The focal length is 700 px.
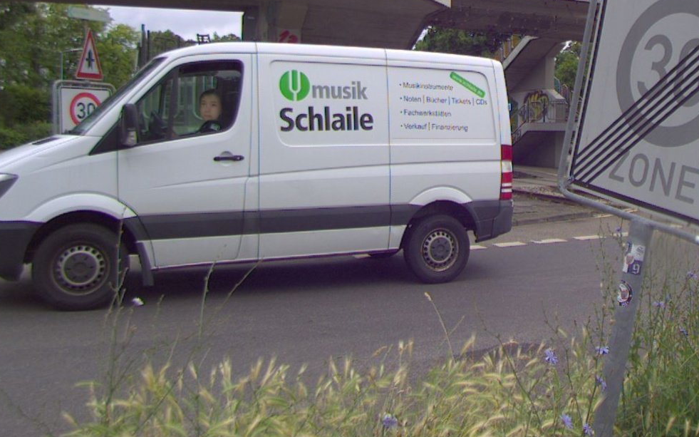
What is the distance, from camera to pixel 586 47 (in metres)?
2.54

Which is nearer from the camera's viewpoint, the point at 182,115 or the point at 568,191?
the point at 568,191

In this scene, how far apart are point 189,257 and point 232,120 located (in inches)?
48.7

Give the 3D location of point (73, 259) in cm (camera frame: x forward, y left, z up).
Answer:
(637, 221, -30)

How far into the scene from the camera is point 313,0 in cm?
1488

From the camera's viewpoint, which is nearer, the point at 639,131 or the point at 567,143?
the point at 639,131

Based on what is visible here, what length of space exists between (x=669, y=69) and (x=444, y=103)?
16.5ft

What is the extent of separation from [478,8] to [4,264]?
802 inches

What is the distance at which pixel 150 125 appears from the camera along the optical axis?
643 cm

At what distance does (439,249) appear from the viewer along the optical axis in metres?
7.40

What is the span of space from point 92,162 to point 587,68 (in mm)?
4881

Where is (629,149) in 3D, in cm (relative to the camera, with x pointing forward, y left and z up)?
(239, -100, 23)

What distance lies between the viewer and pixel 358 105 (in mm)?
6879

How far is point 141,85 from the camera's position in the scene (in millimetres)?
6375

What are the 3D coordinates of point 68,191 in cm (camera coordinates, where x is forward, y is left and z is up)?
(631, 225, 24)

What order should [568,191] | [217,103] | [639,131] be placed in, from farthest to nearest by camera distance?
[217,103] → [568,191] → [639,131]

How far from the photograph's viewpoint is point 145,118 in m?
6.44

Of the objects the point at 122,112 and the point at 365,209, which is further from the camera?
the point at 365,209

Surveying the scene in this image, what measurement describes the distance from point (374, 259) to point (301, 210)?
198 cm

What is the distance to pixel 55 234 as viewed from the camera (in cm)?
634

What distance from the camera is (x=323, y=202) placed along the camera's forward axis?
6.96 m

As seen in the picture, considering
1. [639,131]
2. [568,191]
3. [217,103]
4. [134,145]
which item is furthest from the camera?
[217,103]

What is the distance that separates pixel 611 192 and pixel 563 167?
22 centimetres
